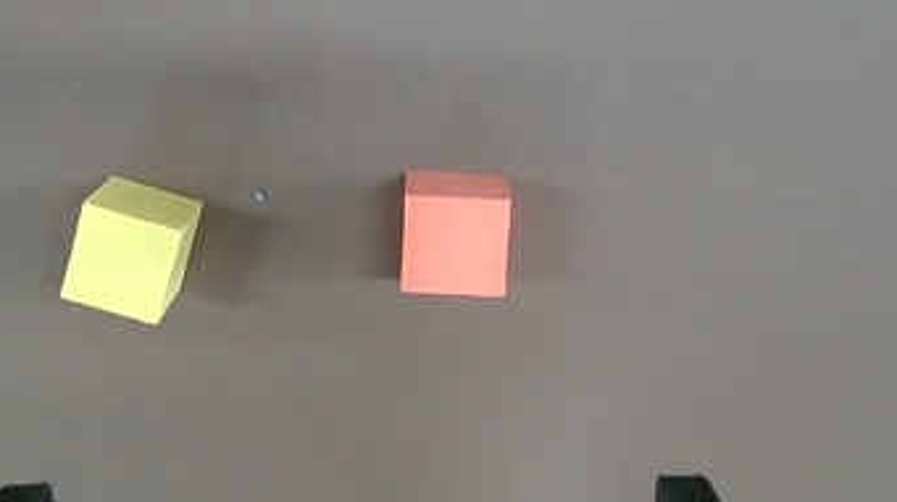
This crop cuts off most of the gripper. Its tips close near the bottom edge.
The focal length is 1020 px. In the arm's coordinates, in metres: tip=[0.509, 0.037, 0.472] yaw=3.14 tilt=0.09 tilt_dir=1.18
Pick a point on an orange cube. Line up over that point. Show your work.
Orange cube: at (456, 235)
Spot straight below the gripper: (424, 73)
Gap right in the picture ≈ 0.019 m
Gap up in the picture ≈ -0.087 m
Picture right, in the arm's axes = (cos(yaw), sin(yaw)) = (cos(3.14), sin(3.14)) = (-1.000, 0.002)
Picture up, in the arm's axes = (-sin(yaw), cos(yaw)) = (-0.002, -1.000)
Move = gap right × picture right + gap up × picture up = 0.019 × (-1.000, 0.002) + (-0.087) × (-0.002, -1.000) = (-0.019, 0.087) m
Target = tip + move = (0.509, 0.037) + (-0.019, 0.087) = (0.490, 0.124) m
Length of the move = √((-0.019)² + 0.087²) = 0.089 m
Lined up already (within 0.02 m)? 0.089 ≥ 0.02, so no
